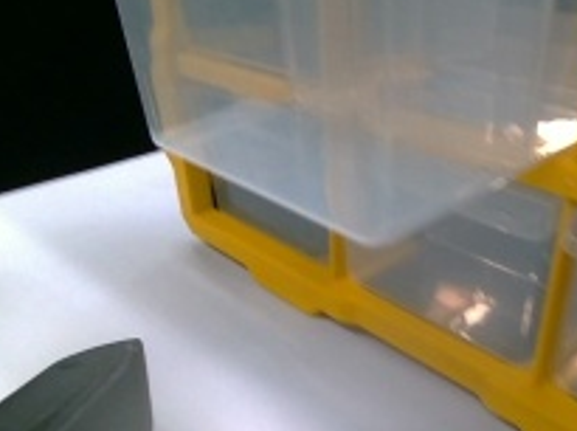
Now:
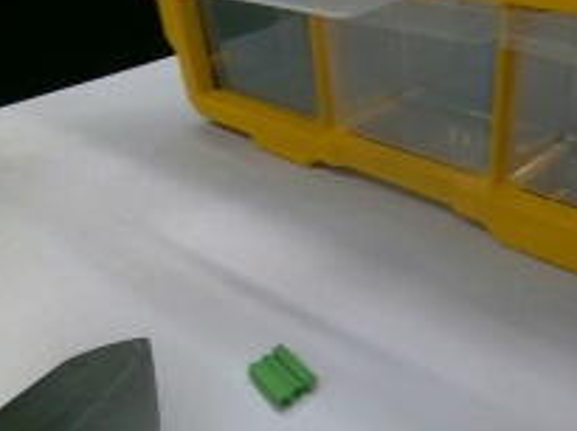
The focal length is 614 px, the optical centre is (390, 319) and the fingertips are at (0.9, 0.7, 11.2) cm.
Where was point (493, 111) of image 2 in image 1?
[543, 309]
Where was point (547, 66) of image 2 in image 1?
out of view
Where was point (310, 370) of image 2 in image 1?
out of view
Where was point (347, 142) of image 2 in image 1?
[360, 300]
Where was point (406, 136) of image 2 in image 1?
[431, 305]
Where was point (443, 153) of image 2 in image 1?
[475, 334]
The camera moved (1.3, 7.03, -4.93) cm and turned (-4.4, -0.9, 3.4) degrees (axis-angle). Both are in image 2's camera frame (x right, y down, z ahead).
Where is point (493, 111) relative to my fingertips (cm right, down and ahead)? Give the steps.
Same point in image 1: (543, 309)
Lens distortion: small
Corrected for the turn = (543, 309) rotated by (4.4, 0.9, -3.4) degrees = (552, 252)
Shift in y = 252 - 111 = 141 px
Pixels from centre = 252 - 319 = -67 px
Depth = (focal length * move down - pixels from centre * move ahead) / shift = (614 * 7.03 - (-67) * (-4.93)) / 141 = (4316.42 - 330.31) / 141 = 3986.11 / 141 = 28.3 cm
Right of the camera = (x - centre x) * depth / focal length = (493 - 390) * 28.3 / 614 = 4.7 cm
Down from the camera = (y - centre y) * depth / focal length = (111 - 319) * 28.3 / 614 = -9.6 cm
Offset = (right, down, depth) - fingertips = (4.7, -9.6, 28.3) - (0.9, 0.7, 11.2) = (3.8, -10.3, 17.1) cm
Would closing now pinch that exact spot? no
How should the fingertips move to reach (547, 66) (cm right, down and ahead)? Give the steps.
Same point in image 1: out of view, so can't triangulate
Estimated depth ≈ 25.8 cm
Right of the camera = (x - centre x) * depth / focal length = (547 - 390) * 25.8 / 614 = 6.6 cm
Down from the camera = (y - centre y) * depth / focal length = (66 - 319) * 25.8 / 614 = -10.6 cm
Offset = (right, down, depth) - fingertips = (6.6, -10.6, 25.8) - (0.9, 0.7, 11.2) = (5.7, -11.3, 14.6) cm
Would closing now pinch that exact spot? no
